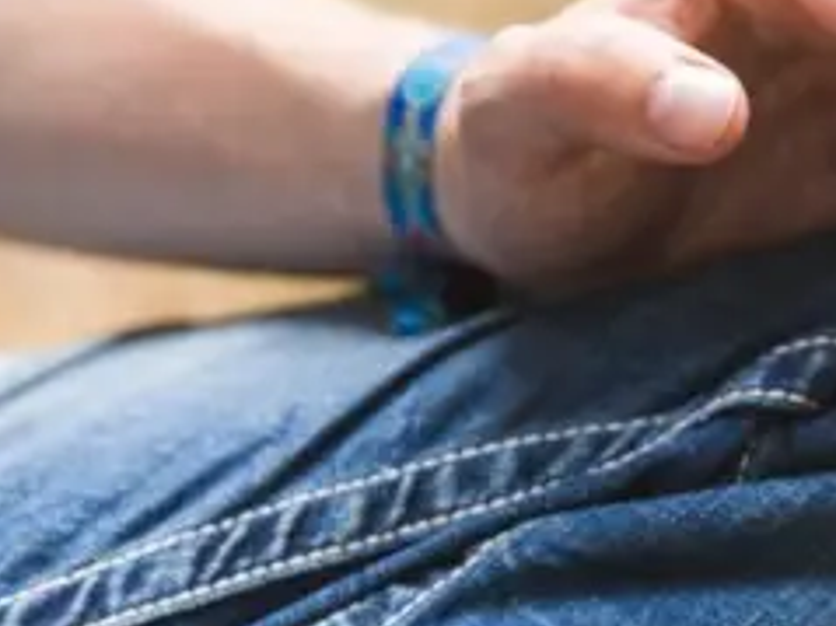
Q: Give the 3D distance separating the blue beaded bracelet seen at 414,190 and pixel 694,382. Use a full sentence.
A: A string stretched from the blue beaded bracelet seen at 414,190 to pixel 694,382 would measure 8.6 cm.
Q: How far is pixel 494,529 away from pixel 645,456? Use a full sentence.
A: A straight line from pixel 494,529 to pixel 645,456 would be 3.2 cm long.
Q: Guess how far pixel 645,456 is from the lens. Use a full sentence.
A: Judging by eye, pixel 645,456 is 82.5 cm from the camera.
Q: How far off is the blue beaded bracelet from whoever took this picture? Use a full sentence.
A: Along the camera's viewing axis, the blue beaded bracelet is 88.8 cm out.
Q: Please tell me the depth of pixel 82,536 as seen from the camera. Use a full sentence.
A: Seen from the camera, pixel 82,536 lies at a depth of 83.6 cm.
Q: Work out how far pixel 694,382 is from the camera's viewpoint. Use a full sentence.
A: Looking through the camera, pixel 694,382 is about 84.3 cm away.
